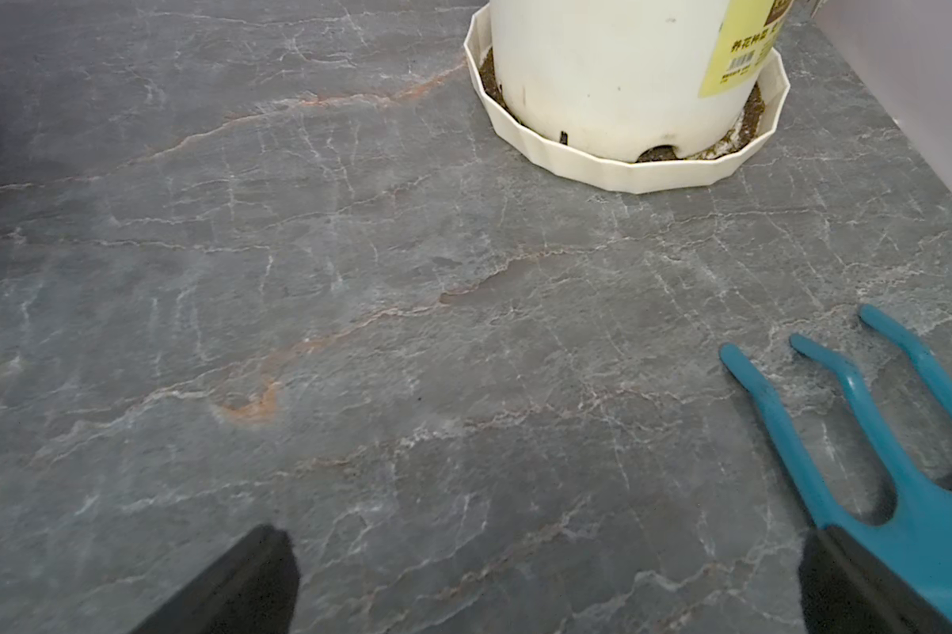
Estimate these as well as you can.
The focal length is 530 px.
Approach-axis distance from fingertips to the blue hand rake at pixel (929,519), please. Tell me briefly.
That'd be 46 mm.

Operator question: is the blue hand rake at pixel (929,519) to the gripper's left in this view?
Nope

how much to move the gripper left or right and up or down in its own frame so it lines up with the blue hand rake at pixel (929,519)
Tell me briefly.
You'd move 113 mm right and 46 mm down.

